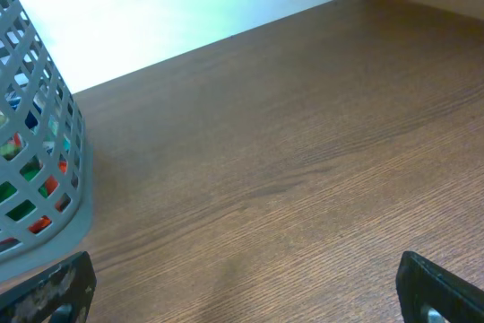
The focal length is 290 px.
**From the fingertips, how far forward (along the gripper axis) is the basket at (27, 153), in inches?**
around 5.2 in

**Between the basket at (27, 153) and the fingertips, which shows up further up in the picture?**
the basket at (27, 153)

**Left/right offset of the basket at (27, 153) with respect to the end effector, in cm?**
17.2 cm to the left

